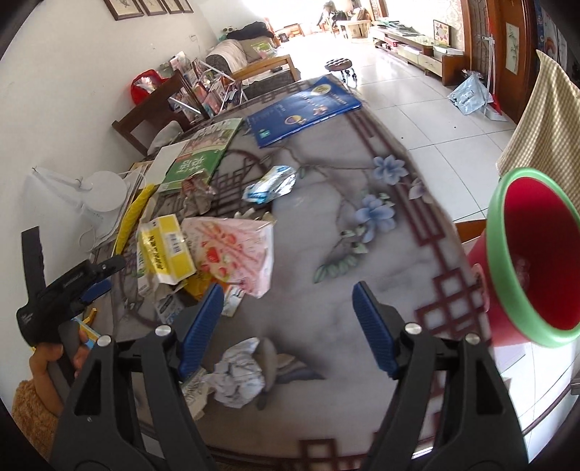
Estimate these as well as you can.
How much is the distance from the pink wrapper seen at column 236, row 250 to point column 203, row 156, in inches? 14.2 inches
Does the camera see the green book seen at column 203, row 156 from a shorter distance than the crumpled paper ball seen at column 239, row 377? No
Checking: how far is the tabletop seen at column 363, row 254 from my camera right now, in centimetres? 26.5 centimetres
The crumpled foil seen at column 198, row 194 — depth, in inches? 14.6 inches
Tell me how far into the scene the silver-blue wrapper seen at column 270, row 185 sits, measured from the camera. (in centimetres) 34.1 centimetres
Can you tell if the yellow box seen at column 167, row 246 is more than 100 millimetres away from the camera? Yes
